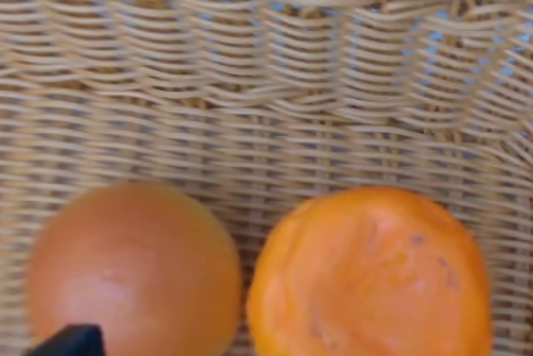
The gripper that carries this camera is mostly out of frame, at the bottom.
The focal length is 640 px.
From the tips of the fingers, how far forward along the approach axis is the tan basket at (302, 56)? Answer in millimeters. No need to be exact. Leave out the unit.
130

Is the arm lined up on the orange, give or take 10 millimeters? (yes/no)
No.

Does the end effector need a leftward or rightward shift to align with the tan basket?
left

From what the wrist cam shows, up or down to be dead-on the tan basket?
up

Determine if the end effector, advanced 100 millimeters along its pointing direction, would still be short of the orange. (yes/no)
No.

